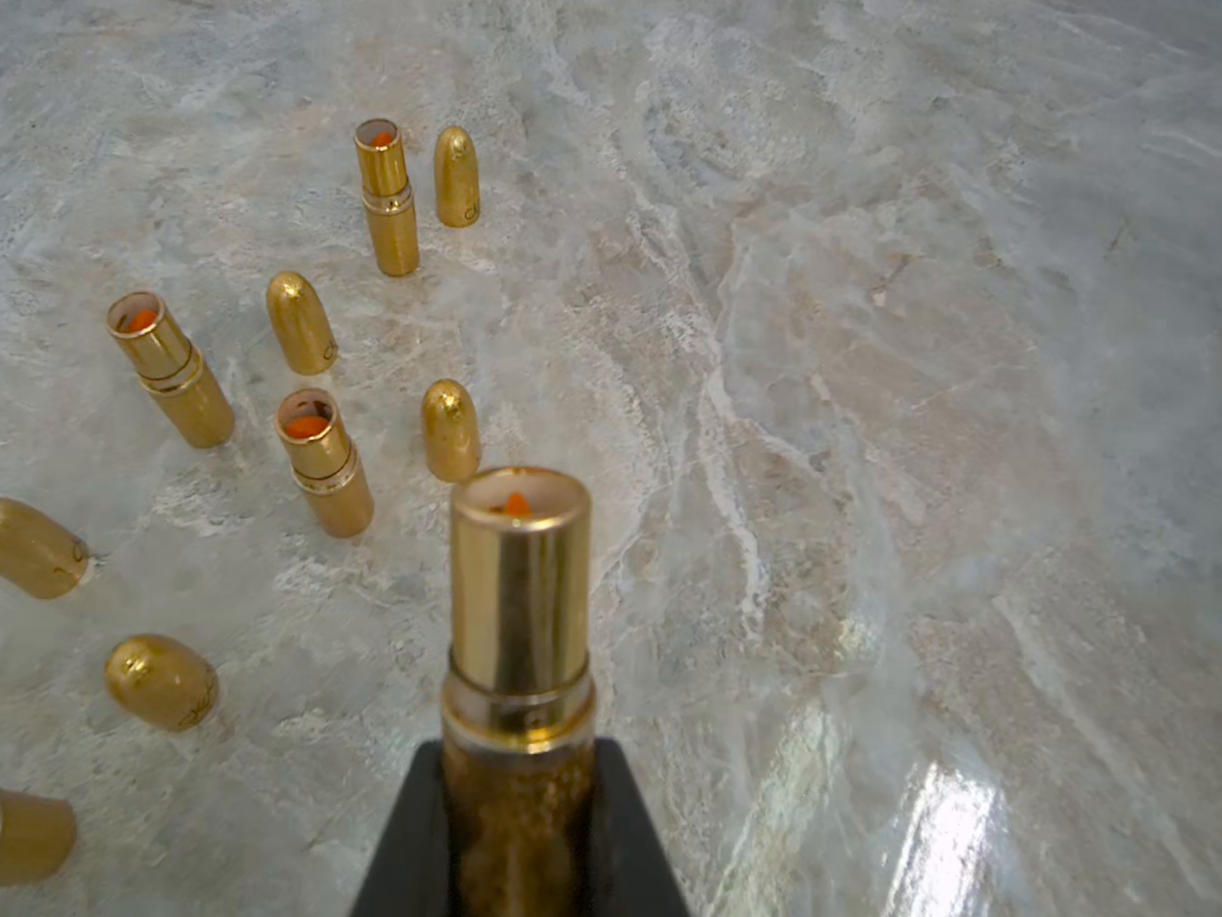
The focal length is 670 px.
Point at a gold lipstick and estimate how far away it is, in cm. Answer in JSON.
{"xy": [516, 694], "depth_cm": 7.6}
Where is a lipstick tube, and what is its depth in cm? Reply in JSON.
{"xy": [376, 139], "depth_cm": 26.6}
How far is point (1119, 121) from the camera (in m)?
0.372
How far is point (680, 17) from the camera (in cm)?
42.1
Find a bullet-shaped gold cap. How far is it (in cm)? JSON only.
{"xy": [296, 314], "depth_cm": 26.0}
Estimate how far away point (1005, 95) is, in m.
0.382
